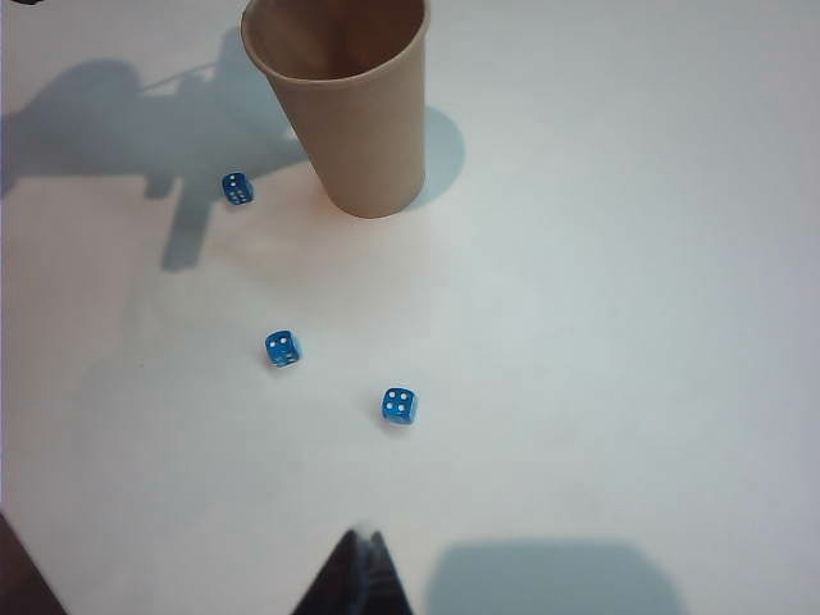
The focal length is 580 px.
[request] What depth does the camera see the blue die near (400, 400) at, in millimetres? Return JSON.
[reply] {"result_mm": 233}
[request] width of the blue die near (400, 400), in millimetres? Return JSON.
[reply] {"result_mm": 13}
